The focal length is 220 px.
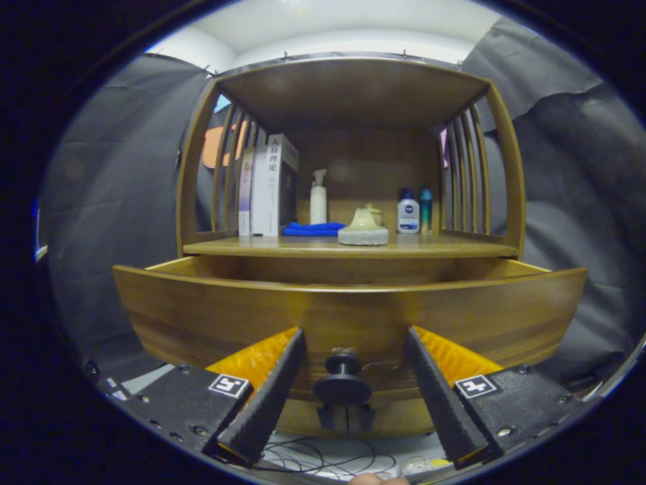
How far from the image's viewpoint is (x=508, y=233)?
0.256 meters

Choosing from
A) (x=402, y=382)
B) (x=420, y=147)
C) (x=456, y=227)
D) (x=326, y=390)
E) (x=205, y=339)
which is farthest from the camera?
(x=420, y=147)

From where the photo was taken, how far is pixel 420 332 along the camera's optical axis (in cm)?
12.4

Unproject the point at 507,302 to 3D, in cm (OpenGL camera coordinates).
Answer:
(14.7, -5.7, -12.2)

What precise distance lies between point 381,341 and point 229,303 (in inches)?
4.67

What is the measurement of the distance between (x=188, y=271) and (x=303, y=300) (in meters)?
0.222

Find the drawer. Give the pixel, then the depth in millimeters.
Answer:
(346, 316), 139 millimeters

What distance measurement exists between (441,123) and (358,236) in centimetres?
48.6

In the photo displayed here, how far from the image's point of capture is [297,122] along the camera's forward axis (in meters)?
0.532

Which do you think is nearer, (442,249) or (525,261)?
(442,249)

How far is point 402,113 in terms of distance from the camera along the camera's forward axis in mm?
435

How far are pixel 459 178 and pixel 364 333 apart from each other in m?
0.504

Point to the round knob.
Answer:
(342, 380)

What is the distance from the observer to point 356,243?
291 mm

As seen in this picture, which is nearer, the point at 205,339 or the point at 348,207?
the point at 205,339

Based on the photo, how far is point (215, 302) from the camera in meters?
0.152

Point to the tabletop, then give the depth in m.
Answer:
(353, 248), 0.268 m

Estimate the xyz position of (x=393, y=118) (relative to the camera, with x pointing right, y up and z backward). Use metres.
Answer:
(0.175, 0.390, -0.474)

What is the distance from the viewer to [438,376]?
7.1 centimetres

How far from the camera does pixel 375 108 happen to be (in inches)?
16.72
